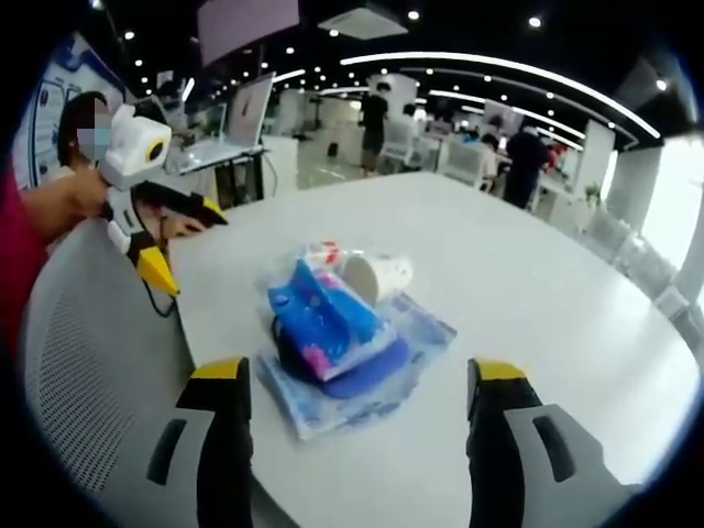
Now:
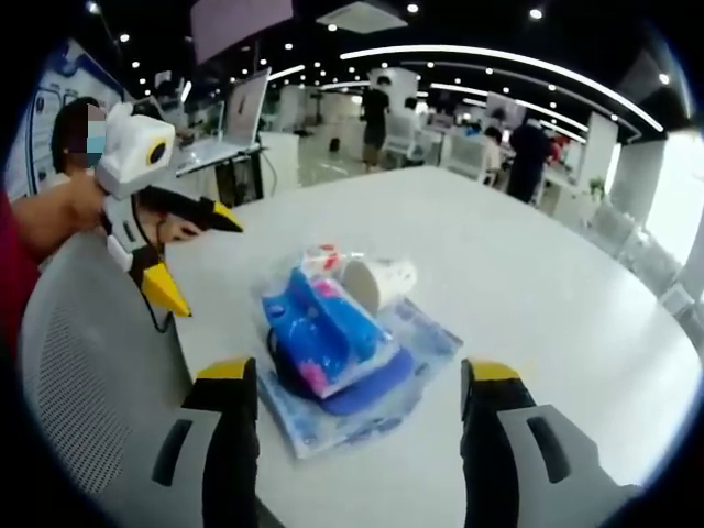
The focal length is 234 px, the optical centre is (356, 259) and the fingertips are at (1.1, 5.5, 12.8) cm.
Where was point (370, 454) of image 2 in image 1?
[369, 437]
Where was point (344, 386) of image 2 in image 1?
[345, 370]
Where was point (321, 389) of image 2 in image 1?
[323, 372]
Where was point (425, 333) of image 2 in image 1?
[421, 324]
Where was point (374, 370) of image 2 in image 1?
[374, 355]
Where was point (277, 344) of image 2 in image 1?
[281, 330]
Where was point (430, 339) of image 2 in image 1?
[426, 329]
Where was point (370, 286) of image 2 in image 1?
[369, 280]
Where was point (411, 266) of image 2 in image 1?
[408, 262]
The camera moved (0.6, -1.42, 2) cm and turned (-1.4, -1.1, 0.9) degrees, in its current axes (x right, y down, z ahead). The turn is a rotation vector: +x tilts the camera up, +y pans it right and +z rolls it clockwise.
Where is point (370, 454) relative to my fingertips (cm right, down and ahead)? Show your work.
Same point in image 1: (369, 437)
Lens distortion: too large to triangulate
Estimated depth ~ 15.9 cm
Right of the camera ~ 1.2 cm
Down from the camera ~ 18.0 cm
Offset = (right, down, depth) - fingertips = (1.2, 18.0, 15.9) - (1.1, 5.5, 12.8) = (0.1, 12.5, 3.1) cm
Between the fingers? no
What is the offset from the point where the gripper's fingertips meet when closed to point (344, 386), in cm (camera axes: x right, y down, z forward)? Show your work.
Same point in image 1: (345, 370)
Lens distortion: too large to triangulate
Estimated depth ~ 19.1 cm
Right of the camera ~ -1.1 cm
Down from the camera ~ 11.6 cm
Offset = (right, down, depth) - fingertips = (-1.1, 11.6, 19.1) - (1.1, 5.5, 12.8) = (-2.2, 6.1, 6.3) cm
Between the fingers? no
